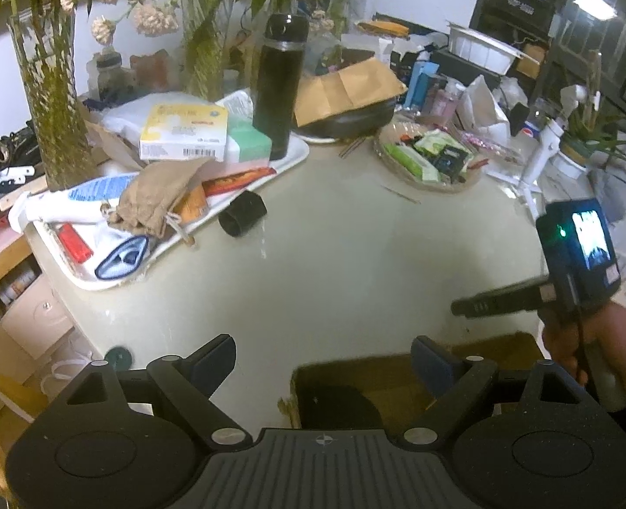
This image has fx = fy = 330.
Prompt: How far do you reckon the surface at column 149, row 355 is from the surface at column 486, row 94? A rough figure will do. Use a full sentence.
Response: The 3D distance between the surface at column 149, row 355 and the surface at column 486, row 94 comes to 87 cm.

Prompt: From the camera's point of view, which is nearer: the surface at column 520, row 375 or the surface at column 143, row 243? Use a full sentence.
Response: Depth-wise, of the surface at column 520, row 375 and the surface at column 143, row 243, the nearer is the surface at column 520, row 375.

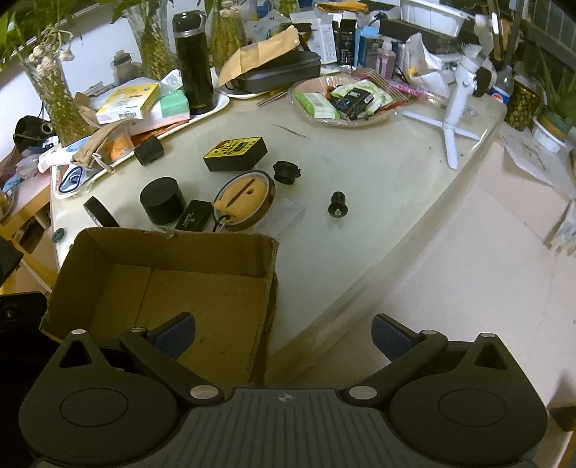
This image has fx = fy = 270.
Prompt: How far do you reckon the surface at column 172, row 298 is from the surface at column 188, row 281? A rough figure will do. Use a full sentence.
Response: The 3D distance between the surface at column 172, row 298 and the surface at column 188, row 281 comes to 3 cm.

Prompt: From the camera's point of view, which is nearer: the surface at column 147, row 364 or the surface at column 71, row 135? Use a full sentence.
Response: Depth-wise, of the surface at column 147, row 364 and the surface at column 71, row 135, the nearer is the surface at column 147, row 364.

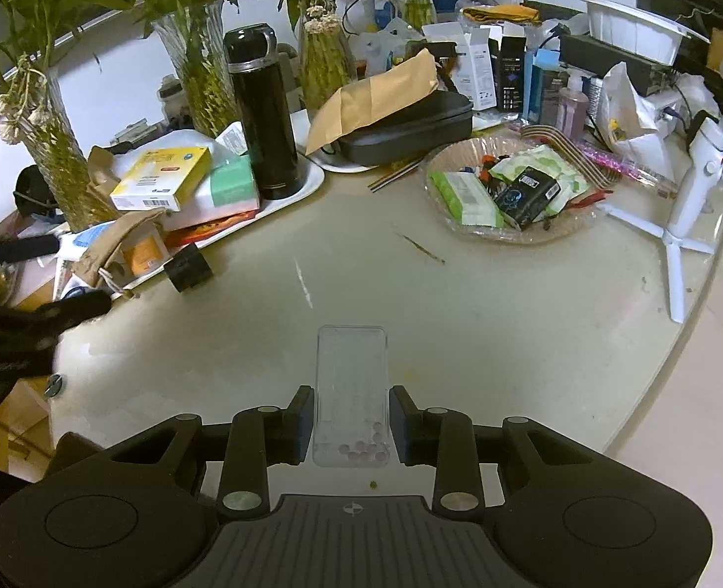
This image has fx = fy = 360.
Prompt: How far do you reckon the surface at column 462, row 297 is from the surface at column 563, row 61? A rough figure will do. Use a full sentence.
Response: The 3D distance between the surface at column 462, row 297 and the surface at column 563, row 61 comes to 57 cm.

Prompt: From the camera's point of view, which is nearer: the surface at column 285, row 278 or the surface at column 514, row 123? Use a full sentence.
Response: Depth-wise, of the surface at column 285, row 278 and the surface at column 514, row 123, the nearer is the surface at column 285, row 278.

